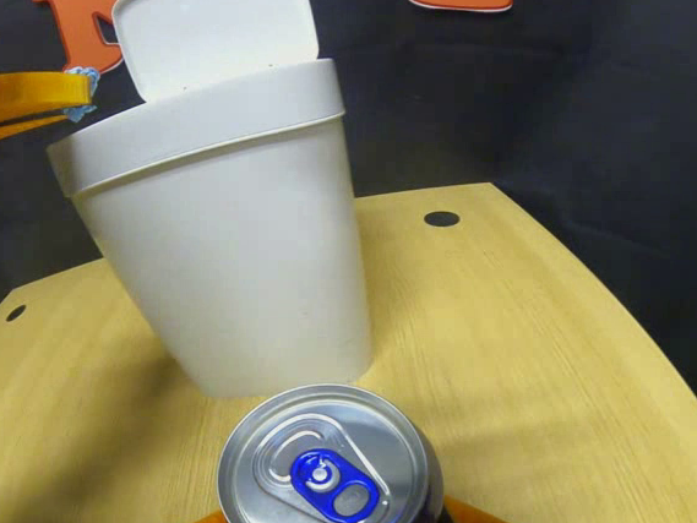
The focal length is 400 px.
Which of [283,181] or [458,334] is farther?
[458,334]

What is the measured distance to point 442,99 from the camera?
0.520 metres

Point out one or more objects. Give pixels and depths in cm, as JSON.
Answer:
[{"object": "desk", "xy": [559, 377], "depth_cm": 26.6}, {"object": "can", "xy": [330, 481], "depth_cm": 9.1}]

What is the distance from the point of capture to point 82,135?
0.564 feet

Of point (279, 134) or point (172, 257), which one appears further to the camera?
point (172, 257)

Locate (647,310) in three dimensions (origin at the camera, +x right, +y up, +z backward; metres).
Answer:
(0.487, -0.059, -0.505)

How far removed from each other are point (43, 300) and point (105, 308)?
0.222m

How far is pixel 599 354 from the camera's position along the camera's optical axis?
279mm

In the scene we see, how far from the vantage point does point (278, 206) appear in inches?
8.25

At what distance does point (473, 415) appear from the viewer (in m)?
0.251

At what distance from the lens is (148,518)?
196 mm

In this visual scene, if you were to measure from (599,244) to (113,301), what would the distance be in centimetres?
74.4

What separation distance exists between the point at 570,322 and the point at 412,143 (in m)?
0.382

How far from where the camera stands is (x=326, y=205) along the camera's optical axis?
8.67 inches

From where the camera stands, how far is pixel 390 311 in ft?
1.226

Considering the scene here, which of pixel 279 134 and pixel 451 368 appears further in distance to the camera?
pixel 451 368

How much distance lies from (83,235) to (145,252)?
20.82 inches

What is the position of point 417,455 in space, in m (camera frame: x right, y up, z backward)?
(0.020, -0.060, -0.096)
